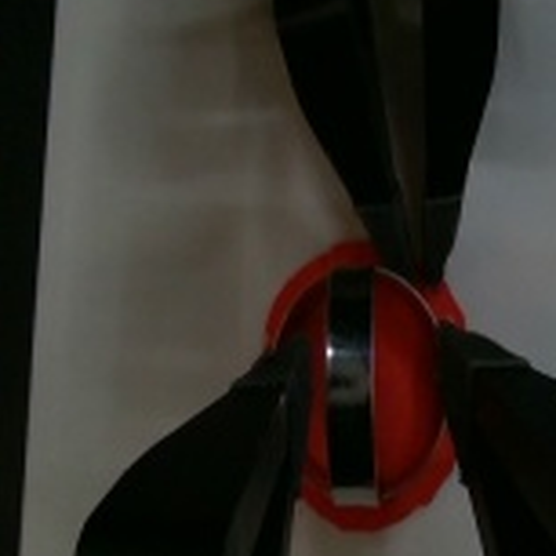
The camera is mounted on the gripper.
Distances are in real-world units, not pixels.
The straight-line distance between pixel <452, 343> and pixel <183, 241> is 13 cm.
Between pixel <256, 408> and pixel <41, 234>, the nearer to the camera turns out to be pixel <256, 408>.
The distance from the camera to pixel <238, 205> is 23 cm.
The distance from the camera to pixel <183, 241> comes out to 23 cm.
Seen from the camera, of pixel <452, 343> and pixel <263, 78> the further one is pixel <263, 78>.
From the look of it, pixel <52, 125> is 25 cm from the camera.
